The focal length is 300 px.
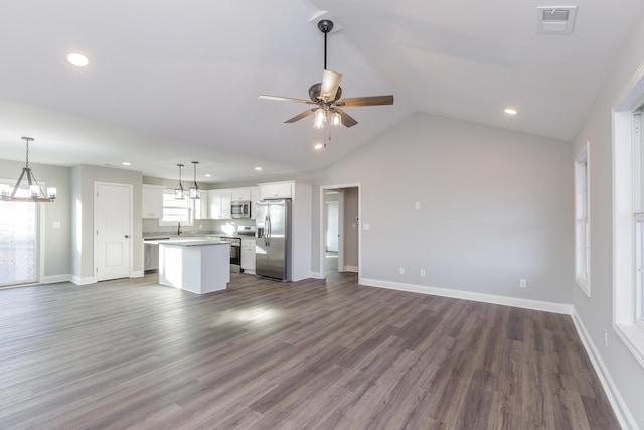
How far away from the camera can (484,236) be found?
491 cm

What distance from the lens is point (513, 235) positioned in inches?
184

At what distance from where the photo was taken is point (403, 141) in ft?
18.8

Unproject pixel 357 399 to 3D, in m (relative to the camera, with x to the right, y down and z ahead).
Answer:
(0.27, 1.39, 2.29)

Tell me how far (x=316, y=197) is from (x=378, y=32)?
4384 mm

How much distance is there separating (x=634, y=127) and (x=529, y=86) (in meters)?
1.11

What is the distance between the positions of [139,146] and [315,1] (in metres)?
3.70

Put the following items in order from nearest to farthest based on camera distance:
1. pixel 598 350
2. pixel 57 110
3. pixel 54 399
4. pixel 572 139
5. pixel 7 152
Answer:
pixel 54 399 < pixel 598 350 < pixel 57 110 < pixel 572 139 < pixel 7 152

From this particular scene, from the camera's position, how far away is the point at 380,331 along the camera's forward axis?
3.63 meters

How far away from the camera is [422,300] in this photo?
500cm

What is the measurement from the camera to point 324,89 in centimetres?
239

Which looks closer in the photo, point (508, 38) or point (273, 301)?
point (508, 38)

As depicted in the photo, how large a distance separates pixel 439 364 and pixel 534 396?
74 centimetres

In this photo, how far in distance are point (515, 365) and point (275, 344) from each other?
2.34 m

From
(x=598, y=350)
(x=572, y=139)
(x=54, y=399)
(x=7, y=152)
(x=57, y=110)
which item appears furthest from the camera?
(x=7, y=152)

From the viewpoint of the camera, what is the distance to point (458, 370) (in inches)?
107

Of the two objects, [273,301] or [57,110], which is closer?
[57,110]

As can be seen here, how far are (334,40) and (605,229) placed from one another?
3.03 metres

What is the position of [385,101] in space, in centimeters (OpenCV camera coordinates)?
(53, -95, 252)

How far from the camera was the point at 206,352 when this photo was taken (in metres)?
3.04

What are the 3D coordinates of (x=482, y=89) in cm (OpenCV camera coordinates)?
(185, -145, 348)

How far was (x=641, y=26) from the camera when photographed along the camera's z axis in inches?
69.8

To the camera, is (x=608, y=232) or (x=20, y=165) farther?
(x=20, y=165)
